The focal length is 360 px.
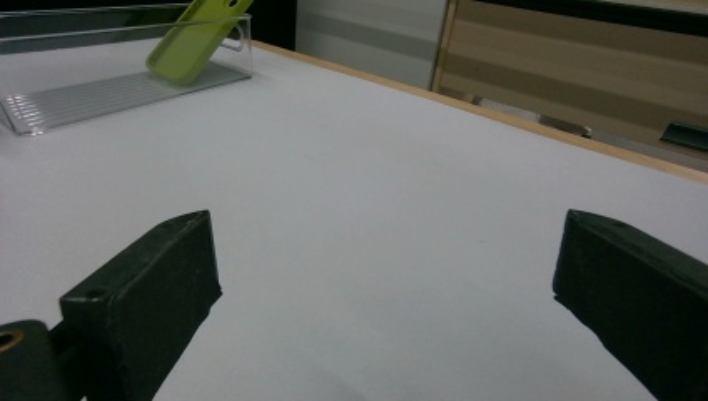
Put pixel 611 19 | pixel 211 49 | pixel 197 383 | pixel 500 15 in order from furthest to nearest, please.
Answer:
pixel 500 15, pixel 611 19, pixel 211 49, pixel 197 383

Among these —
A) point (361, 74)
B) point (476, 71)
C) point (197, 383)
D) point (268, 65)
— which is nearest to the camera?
point (197, 383)

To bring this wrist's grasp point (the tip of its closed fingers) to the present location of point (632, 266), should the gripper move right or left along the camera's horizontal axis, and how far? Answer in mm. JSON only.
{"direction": "right", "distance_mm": 46}

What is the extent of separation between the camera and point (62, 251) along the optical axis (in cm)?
20.4

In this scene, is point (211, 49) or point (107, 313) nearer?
point (107, 313)

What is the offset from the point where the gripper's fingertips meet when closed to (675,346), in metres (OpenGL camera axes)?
(0.048, -0.018, 0.048)

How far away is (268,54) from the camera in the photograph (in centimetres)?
56.6

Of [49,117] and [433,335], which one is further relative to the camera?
[49,117]

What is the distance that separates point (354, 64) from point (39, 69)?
1.50 metres

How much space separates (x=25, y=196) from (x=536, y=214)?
0.36 meters

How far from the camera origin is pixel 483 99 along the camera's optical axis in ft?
5.27

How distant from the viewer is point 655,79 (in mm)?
1118

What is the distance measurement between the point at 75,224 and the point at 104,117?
0.554 ft

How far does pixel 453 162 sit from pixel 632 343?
26.6 cm

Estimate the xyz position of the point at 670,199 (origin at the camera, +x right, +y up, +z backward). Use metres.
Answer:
(0.270, 0.002, -0.305)

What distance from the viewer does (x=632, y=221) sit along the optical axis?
0.28m

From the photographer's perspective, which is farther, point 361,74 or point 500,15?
point 500,15

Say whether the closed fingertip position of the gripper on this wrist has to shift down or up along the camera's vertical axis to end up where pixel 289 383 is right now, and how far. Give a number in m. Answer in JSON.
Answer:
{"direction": "down", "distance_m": 0.070}

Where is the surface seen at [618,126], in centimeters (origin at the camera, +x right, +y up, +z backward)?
(91.6, 25.9, -123.7)

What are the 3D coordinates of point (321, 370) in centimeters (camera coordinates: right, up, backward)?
(-1.4, -7.5, -16.1)

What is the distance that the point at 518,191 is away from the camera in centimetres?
29.8

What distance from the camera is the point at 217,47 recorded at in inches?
16.30

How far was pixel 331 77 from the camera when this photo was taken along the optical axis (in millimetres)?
498

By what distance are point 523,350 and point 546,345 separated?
1.4 cm

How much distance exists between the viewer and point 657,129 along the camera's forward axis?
1175mm

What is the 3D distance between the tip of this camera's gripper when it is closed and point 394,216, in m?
0.14

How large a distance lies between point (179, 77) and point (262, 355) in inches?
13.47
